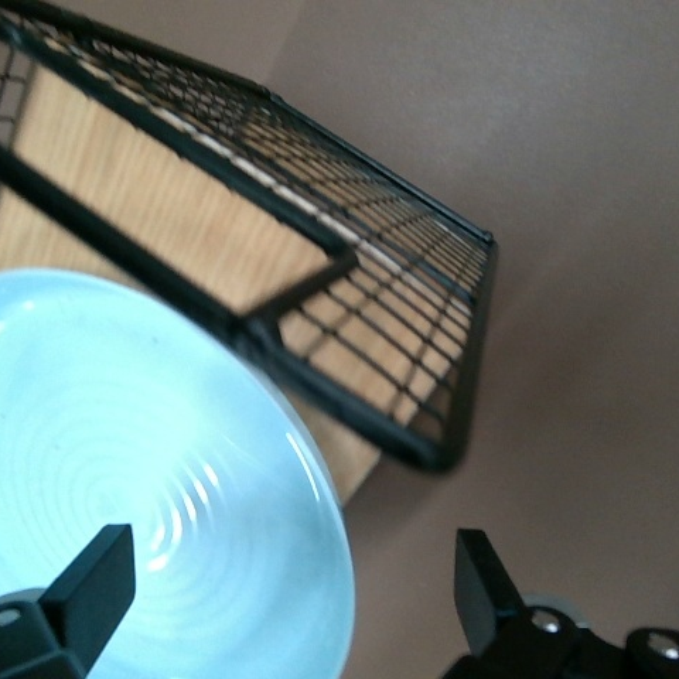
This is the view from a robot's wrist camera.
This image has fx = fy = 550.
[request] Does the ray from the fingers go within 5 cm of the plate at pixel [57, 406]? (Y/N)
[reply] N
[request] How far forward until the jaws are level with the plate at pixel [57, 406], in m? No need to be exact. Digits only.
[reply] 0.03
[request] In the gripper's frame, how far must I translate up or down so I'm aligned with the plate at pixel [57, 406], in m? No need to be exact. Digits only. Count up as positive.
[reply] 0.03
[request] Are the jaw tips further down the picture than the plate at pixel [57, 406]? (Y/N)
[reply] Y
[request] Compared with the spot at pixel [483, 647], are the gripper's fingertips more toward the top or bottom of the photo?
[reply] top
